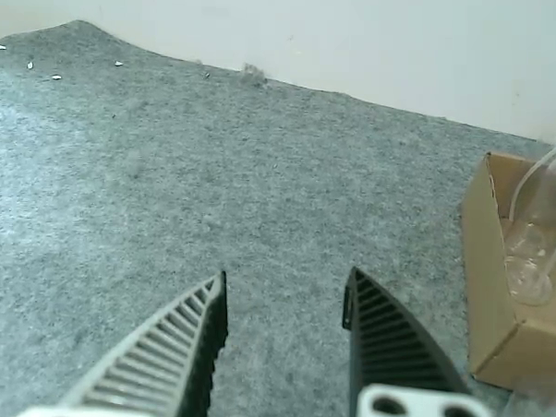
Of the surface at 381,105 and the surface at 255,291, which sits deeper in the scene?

the surface at 381,105

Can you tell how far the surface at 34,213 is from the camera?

29.4 cm

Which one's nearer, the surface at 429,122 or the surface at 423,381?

the surface at 423,381

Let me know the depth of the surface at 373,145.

39.9 cm

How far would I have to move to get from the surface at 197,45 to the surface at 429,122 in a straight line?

28.3 cm

